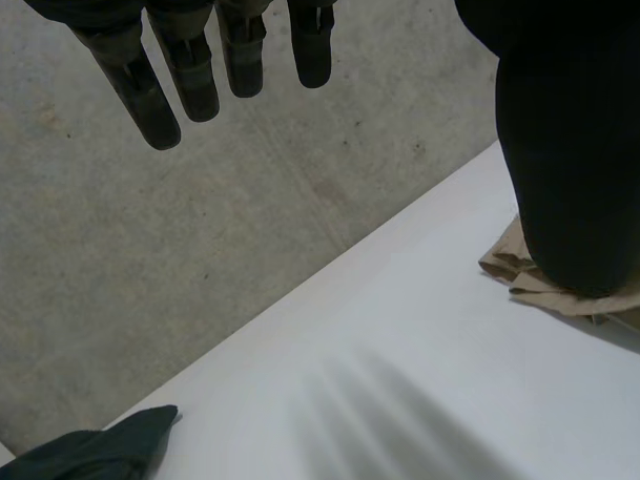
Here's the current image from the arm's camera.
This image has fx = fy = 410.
Depth reading at point [408, 255]? ~51.6 centimeters.
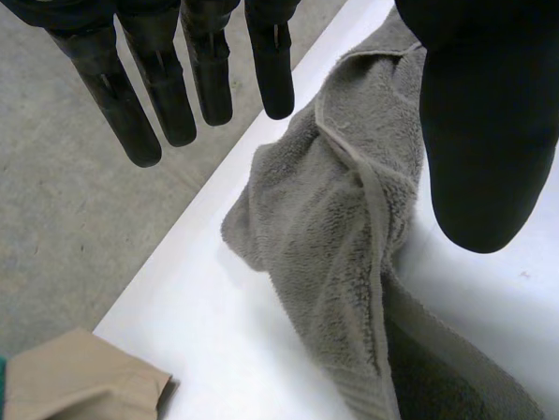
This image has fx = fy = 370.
Depth reading at point [170, 275]? ~50.3 centimeters.
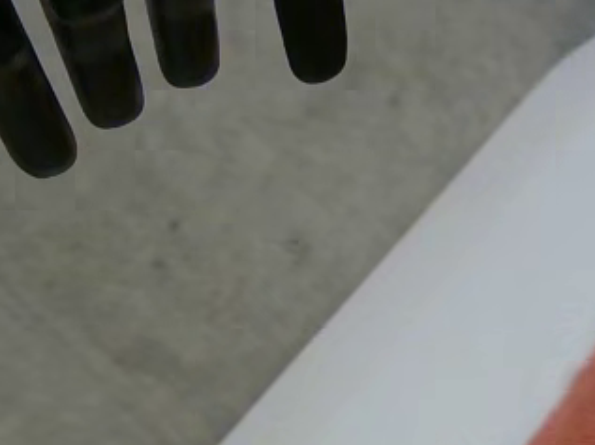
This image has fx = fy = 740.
Depth reading at point [483, 239]? ~57.3 centimeters.
